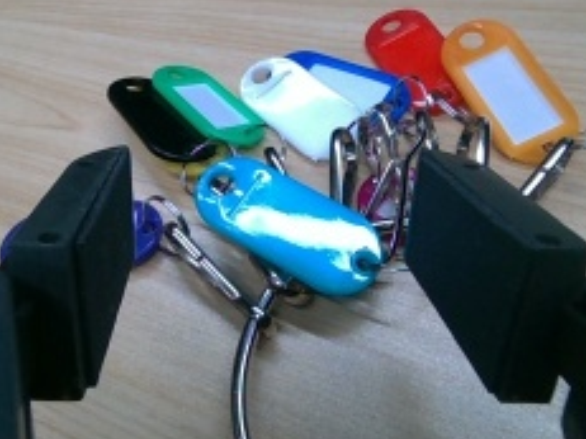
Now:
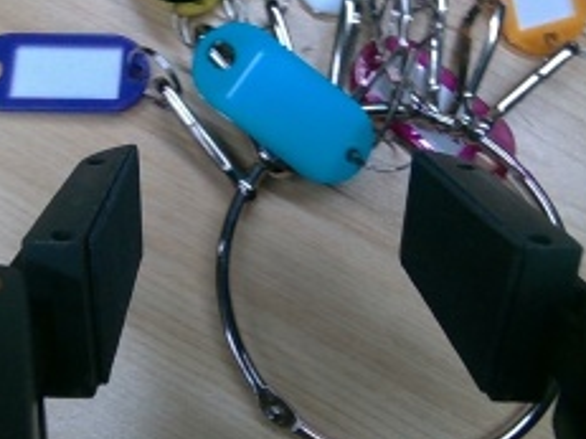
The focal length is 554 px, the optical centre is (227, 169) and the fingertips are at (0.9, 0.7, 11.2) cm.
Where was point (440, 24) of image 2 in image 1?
[428, 142]
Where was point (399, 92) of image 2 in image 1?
[402, 208]
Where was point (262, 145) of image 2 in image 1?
[270, 266]
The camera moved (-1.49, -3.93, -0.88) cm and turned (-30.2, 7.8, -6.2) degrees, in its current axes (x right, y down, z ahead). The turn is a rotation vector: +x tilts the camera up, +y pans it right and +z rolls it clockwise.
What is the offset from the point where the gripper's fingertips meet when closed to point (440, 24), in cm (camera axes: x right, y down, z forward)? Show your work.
Match in image 1: (428, 142)
Lens distortion: small
With the camera's turn undone = (428, 142) rotated by (30.2, -7.8, 6.2) degrees = (391, -158)
Disparity in y = -158 - 24 = -182 px
Pixels from centre = -158 - 169 = -327 px
Depth = (focal length * move down - pixels from centre * move ahead) / disparity = (554 * (-3.93) - (-327) * (-0.88)) / (-182) = (-2177.22 - 287.76) / (-182) = -2464.98 / (-182) = 13.5 cm
Right of the camera = (x - centre x) * depth / focal length = (440 - 227) * 13.5 / 554 = 5.2 cm
Down from the camera = (y - centre y) * depth / focal length = (24 - 169) * 13.5 / 554 = -3.5 cm
Offset = (right, down, depth) - fingertips = (5.2, -3.5, 13.5) - (0.9, 0.7, 11.2) = (4.3, -4.2, 2.3) cm
Would closing now pinch that exact spot? no
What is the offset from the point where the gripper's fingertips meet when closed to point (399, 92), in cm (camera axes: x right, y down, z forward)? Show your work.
Match in image 1: (402, 208)
Lens distortion: small
With the camera's turn undone = (402, 208) rotated by (30.2, -7.8, 6.2) degrees = (345, -82)
Disparity in y = -82 - 92 = -174 px
Pixels from centre = -82 - 169 = -251 px
Depth = (focal length * move down - pixels from centre * move ahead) / disparity = (554 * (-3.93) - (-251) * (-0.88)) / (-174) = (-2177.22 - 220.88) / (-174) = -2398.1 / (-174) = 13.8 cm
Right of the camera = (x - centre x) * depth / focal length = (399 - 227) * 13.8 / 554 = 4.3 cm
Down from the camera = (y - centre y) * depth / focal length = (92 - 169) * 13.8 / 554 = -1.9 cm
Offset = (right, down, depth) - fingertips = (4.3, -1.9, 13.8) - (0.9, 0.7, 11.2) = (3.4, -2.6, 2.6) cm
Would closing now pinch that exact spot? no
